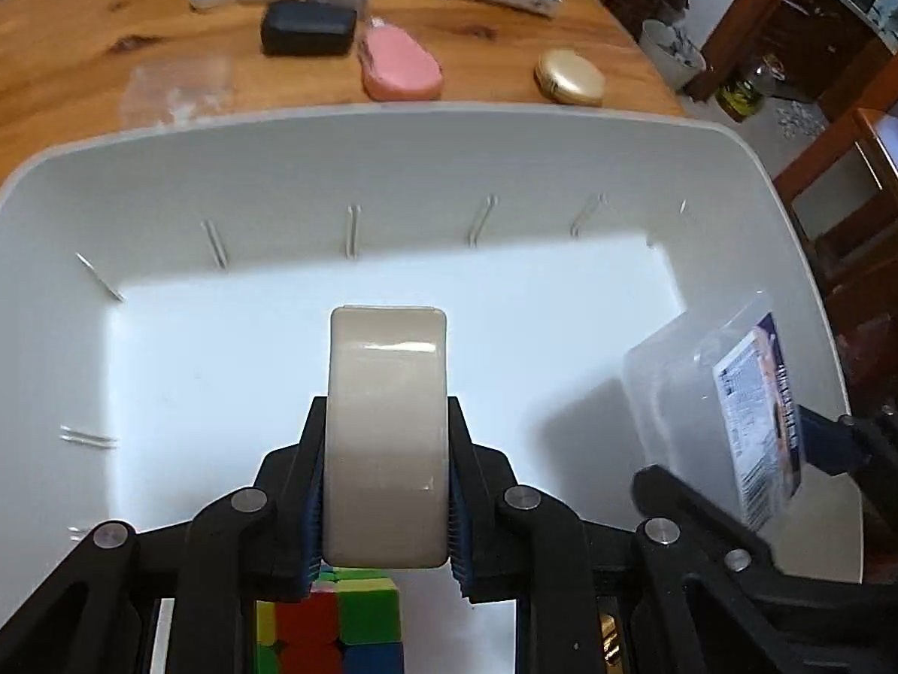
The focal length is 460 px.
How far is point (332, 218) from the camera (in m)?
0.18
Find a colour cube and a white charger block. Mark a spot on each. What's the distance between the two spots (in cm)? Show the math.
Colour cube: at (329, 654), depth ≈ 10.0 cm
White charger block: at (387, 386), depth ≈ 8.5 cm
Offset in the image plane ≈ 8.5 cm
Depth offset = 10.0 - 8.5 = 1.5 cm
Total distance = √(offset in the image plane² + depth offset²) = √(8.5² + 1.5²) = 8.6 cm
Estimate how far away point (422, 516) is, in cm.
7.6
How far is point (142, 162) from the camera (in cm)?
13.1
